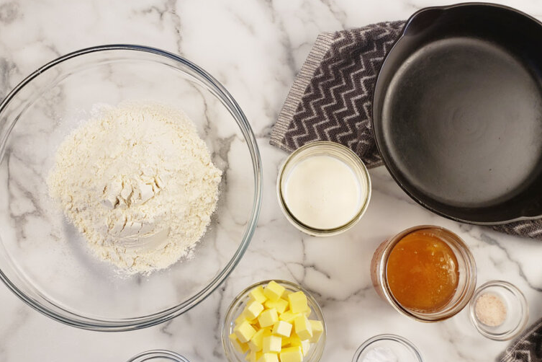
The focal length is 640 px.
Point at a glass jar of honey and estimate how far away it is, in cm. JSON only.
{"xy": [425, 273], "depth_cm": 58.9}
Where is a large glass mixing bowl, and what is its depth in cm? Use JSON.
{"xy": [43, 224], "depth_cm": 59.5}
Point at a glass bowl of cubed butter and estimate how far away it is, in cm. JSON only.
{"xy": [273, 334], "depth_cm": 55.8}
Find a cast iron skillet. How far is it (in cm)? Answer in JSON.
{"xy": [489, 109], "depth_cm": 63.0}
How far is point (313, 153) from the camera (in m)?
0.601
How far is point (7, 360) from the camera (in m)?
0.609
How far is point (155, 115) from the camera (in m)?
0.593
